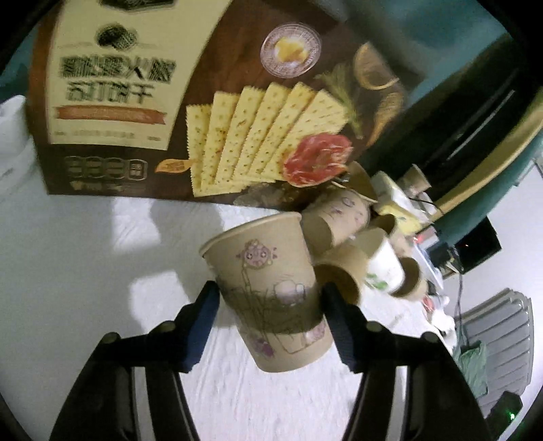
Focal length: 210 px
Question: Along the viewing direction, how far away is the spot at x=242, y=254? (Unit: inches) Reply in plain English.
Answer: Around 3.9 inches.

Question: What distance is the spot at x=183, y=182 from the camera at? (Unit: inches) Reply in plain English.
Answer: About 7.1 inches.

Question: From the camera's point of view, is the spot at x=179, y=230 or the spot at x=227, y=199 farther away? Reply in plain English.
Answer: The spot at x=227, y=199 lies farther out.

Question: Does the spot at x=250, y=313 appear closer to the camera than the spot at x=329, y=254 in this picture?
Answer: Yes

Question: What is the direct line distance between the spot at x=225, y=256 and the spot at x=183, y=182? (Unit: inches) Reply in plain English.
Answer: My estimate is 4.5 inches.

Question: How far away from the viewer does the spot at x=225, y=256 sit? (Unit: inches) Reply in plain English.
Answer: It's about 4.0 inches away.

